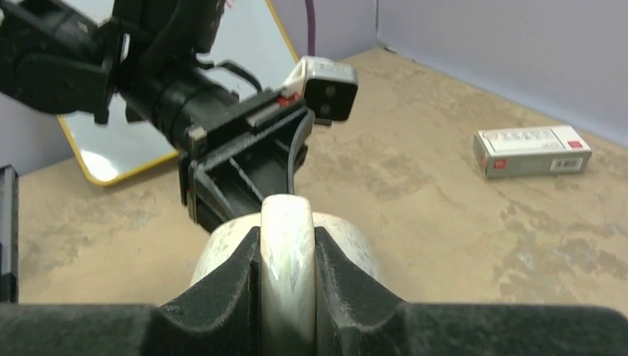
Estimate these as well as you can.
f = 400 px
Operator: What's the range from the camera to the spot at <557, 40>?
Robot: about 22.2 in
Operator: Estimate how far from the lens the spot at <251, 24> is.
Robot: about 24.2 in
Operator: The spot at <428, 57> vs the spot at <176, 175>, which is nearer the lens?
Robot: the spot at <176, 175>
